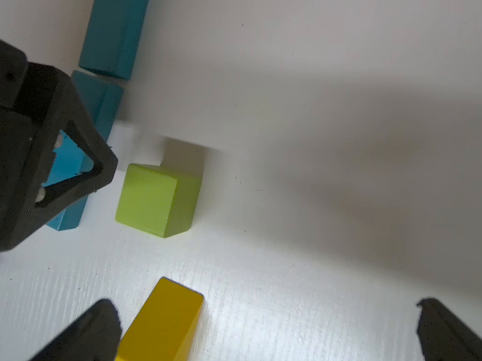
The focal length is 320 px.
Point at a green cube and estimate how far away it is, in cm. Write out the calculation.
Position in the image: (159, 195)
Edge pixels: (121, 191), (194, 210)
Apparent size = sqrt((194 - 121)^2 + (210 - 191)^2) = 75 px
Physical size ≈ 4.0 cm
Distance from the camera = focal length * physical size / apparent size = 320 * 4.0 / 75 = 17.1 cm
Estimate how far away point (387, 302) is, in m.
0.161
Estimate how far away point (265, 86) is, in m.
0.187
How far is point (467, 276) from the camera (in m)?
0.155
